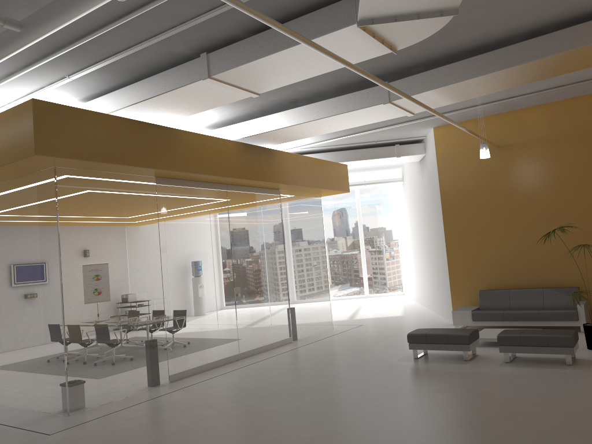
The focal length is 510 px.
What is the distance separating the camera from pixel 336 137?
12.0 metres

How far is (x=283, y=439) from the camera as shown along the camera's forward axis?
16.8 ft

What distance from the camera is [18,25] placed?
179 inches

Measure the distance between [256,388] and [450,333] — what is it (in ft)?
10.2

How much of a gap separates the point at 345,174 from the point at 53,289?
7.62m

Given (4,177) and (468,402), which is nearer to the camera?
(468,402)

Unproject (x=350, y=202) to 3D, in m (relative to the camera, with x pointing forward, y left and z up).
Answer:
(19.97, -2.13, 0.75)

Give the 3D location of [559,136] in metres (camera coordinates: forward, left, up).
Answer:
(10.39, -5.35, 1.74)

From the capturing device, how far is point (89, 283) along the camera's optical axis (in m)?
7.11

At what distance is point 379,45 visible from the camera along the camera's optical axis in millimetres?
5835

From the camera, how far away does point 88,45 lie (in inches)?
239

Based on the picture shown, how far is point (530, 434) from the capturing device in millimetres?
4700

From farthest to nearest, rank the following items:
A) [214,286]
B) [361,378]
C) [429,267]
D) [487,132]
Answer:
[429,267], [487,132], [214,286], [361,378]

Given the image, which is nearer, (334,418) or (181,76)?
(334,418)

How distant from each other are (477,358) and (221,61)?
5775mm

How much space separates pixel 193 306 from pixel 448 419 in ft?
15.7

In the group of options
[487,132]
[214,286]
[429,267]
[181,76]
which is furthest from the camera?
[429,267]

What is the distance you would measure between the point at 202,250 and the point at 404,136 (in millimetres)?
6152

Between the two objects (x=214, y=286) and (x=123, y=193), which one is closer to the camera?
(x=123, y=193)

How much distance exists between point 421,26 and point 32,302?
20.2ft

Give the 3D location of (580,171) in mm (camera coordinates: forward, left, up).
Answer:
(10180, -5654, 1004)

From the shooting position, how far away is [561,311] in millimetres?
9391

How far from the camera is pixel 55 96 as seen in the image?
769cm
